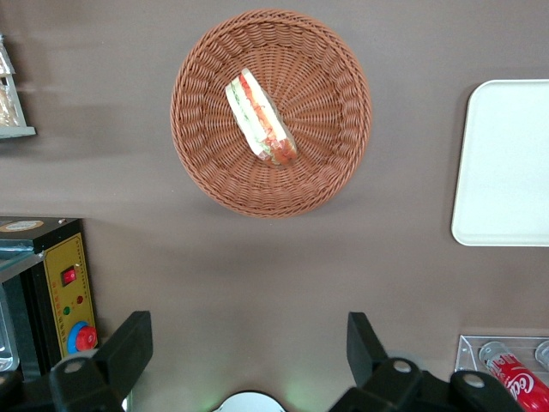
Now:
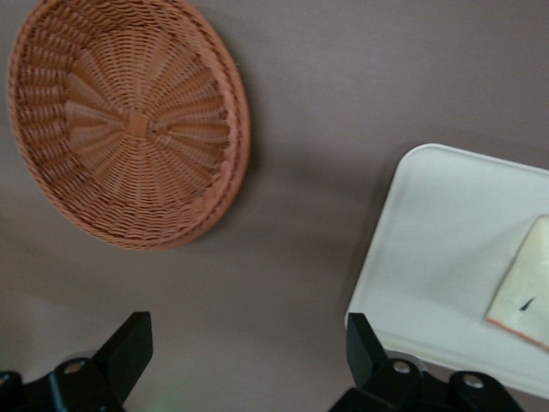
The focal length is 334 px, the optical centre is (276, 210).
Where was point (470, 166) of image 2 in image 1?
[519, 90]
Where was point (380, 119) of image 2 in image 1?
[449, 73]
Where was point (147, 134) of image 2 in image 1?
hidden
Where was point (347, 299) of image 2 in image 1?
[449, 218]
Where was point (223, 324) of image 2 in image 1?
[353, 268]
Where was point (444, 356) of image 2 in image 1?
[531, 240]
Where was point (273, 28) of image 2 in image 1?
[361, 27]
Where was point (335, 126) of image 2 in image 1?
[418, 86]
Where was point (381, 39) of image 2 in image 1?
[440, 17]
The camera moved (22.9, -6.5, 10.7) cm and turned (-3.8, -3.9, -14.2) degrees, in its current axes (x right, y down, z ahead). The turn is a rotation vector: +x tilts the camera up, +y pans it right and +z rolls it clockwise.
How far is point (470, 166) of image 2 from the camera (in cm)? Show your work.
In image 1: (519, 90)
Lens distortion: small
With the camera's turn undone = (519, 90) rotated by (3.8, 3.9, 14.2) degrees = (588, 129)
Parallax in x = 588 - 470 = 118 px
Pixels from centre = 588 - 276 = 312 px
Depth = (focal length * move right - pixels from centre * move ahead) / parallax = (334 * 22.9 - 312 * 10.7) / 118 = (7648.6 - 3338.4) / 118 = 4310.2 / 118 = 36.5 cm
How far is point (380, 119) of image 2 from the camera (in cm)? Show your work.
In image 1: (449, 73)
Lens distortion: small
With the camera's turn undone = (449, 73) rotated by (3.8, 3.9, 14.2) degrees = (518, 94)
Parallax in x = 518 - 380 = 138 px
Pixels from centre = 518 - 276 = 242 px
Depth = (focal length * move right - pixels from centre * move ahead) / parallax = (334 * 22.9 - 242 * 10.7) / 138 = (7648.6 - 2589.4) / 138 = 5059.2 / 138 = 36.7 cm
